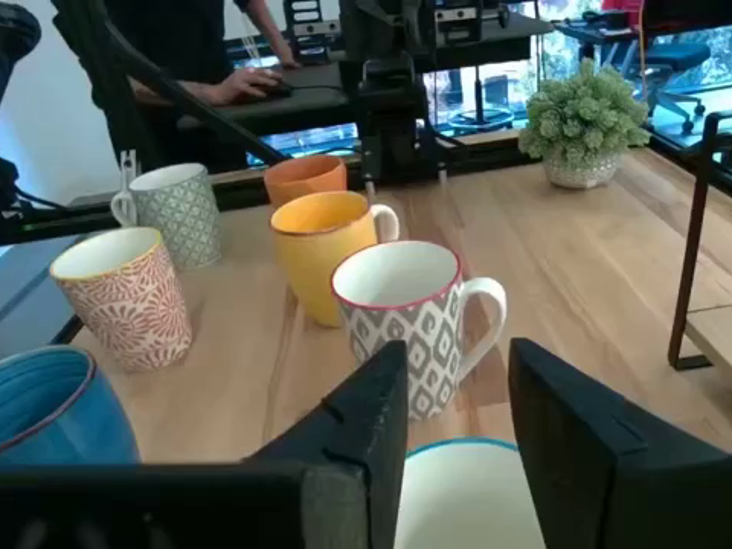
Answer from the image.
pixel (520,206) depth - 599mm
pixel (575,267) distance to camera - 467mm
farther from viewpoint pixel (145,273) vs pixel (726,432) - pixel (145,273)
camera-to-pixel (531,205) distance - 598mm
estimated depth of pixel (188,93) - 699mm
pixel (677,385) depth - 323mm
